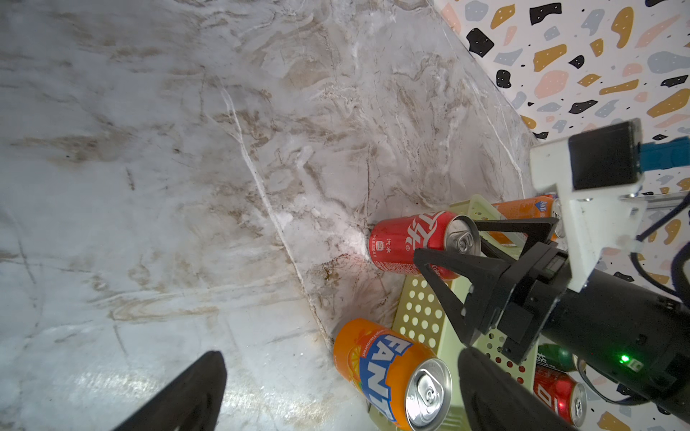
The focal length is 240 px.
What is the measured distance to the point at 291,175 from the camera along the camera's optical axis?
0.885 feet

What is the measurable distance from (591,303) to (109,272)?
34.3 centimetres

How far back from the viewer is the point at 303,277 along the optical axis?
0.882 ft

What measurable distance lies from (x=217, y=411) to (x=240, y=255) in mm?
163

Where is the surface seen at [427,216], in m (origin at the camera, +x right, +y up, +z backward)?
(0.088, 0.008, -0.247)

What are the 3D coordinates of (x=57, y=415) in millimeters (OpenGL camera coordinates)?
(-202, -127, -172)

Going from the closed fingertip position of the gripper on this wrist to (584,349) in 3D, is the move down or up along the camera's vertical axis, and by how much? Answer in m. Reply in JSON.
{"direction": "down", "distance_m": 0.023}

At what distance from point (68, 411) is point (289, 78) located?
0.330m

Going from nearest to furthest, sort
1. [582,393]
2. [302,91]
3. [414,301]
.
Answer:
[302,91] → [414,301] → [582,393]

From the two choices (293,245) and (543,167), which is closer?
(543,167)

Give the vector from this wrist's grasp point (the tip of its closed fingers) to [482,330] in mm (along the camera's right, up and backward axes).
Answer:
(97, -18, -70)

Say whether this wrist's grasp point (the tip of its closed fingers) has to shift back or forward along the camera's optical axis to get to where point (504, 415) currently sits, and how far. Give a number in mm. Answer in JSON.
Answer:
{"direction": "back", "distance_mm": 26}

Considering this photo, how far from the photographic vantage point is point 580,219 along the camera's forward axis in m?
0.145

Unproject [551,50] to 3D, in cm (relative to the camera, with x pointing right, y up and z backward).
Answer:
(39.1, 30.4, -45.1)

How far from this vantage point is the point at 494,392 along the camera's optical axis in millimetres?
73

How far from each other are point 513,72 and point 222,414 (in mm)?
715

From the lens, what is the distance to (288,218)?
0.264m

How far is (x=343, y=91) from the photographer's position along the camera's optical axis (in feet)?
1.019

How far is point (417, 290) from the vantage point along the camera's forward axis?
30.9 centimetres

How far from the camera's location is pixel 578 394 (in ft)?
1.113

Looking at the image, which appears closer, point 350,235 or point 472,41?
point 350,235

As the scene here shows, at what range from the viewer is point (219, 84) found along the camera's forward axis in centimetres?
23.9

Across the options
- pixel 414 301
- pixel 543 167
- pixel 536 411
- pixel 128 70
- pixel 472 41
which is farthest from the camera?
pixel 472 41

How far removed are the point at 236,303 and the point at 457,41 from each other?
21.28 inches

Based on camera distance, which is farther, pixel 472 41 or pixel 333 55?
pixel 472 41

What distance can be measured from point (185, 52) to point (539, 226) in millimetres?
358

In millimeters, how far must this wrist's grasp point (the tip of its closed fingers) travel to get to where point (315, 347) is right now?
194
